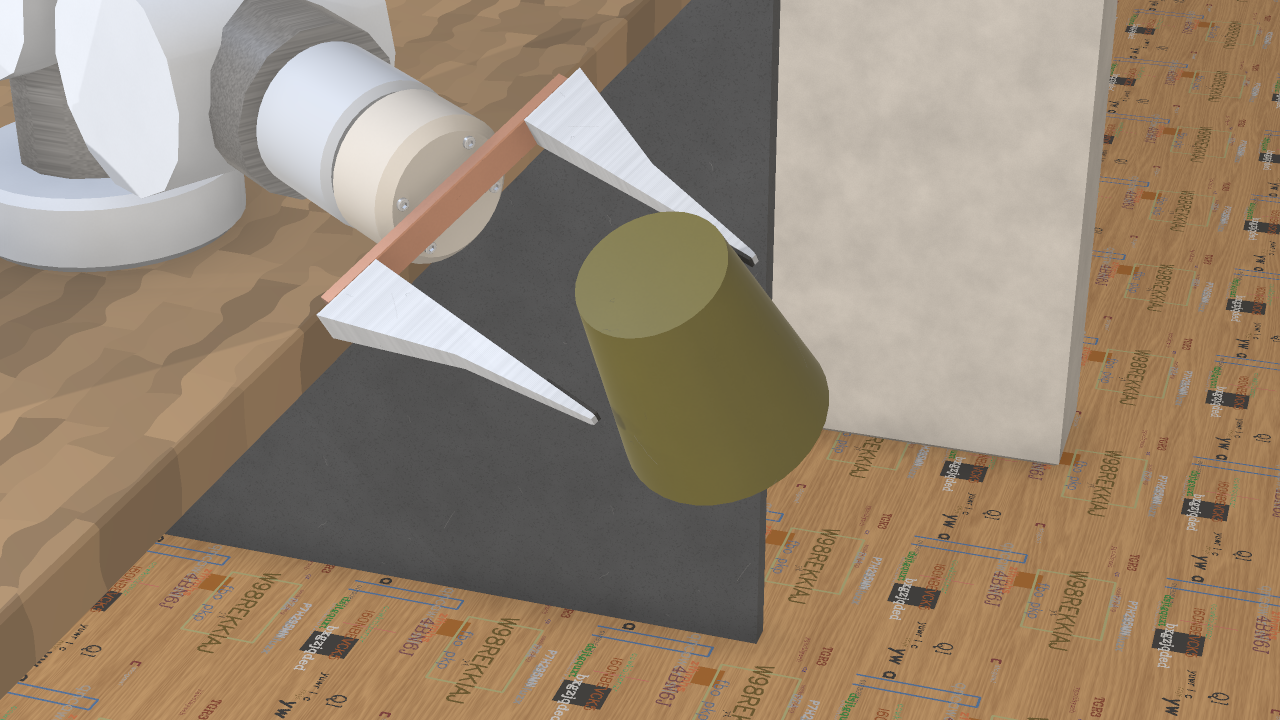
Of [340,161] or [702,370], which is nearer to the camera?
[702,370]

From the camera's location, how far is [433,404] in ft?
5.918

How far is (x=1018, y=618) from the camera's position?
1.839 meters

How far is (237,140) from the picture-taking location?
2.792 feet

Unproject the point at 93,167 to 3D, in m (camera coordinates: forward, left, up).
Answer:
(0.973, 0.241, 0.085)

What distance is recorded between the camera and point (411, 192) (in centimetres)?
80.2

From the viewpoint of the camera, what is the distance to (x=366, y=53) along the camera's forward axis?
852 mm

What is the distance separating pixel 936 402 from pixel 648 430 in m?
1.379

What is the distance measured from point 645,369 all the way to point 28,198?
382 millimetres

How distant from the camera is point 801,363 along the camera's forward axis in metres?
0.730

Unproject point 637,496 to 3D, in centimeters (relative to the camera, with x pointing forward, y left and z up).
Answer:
(178.0, 0.2, -11.0)

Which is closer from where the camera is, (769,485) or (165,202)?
(769,485)

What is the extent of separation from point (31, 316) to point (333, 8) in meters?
0.186

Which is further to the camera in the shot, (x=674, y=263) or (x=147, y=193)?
(x=147, y=193)

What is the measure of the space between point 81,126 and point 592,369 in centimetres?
85.1

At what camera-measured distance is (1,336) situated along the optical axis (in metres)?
0.916

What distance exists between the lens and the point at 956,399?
6.762 ft

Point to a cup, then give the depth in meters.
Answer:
(697, 362), 0.693 meters
